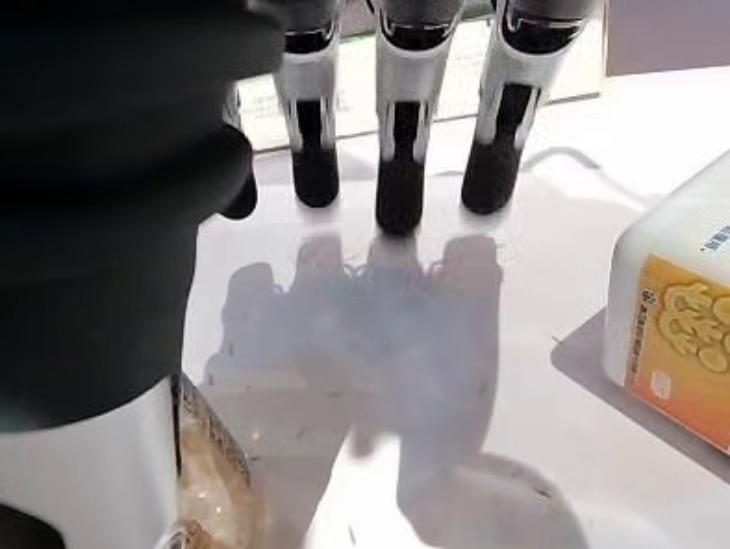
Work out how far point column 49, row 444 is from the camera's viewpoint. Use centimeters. approximately 5.8 cm
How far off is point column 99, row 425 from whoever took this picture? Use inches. approximately 2.4 in
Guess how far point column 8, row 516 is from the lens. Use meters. approximately 0.062 m
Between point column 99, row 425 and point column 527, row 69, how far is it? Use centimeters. approximately 10.3 cm
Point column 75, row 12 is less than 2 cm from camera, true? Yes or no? no
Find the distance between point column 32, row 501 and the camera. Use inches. approximately 2.4 in
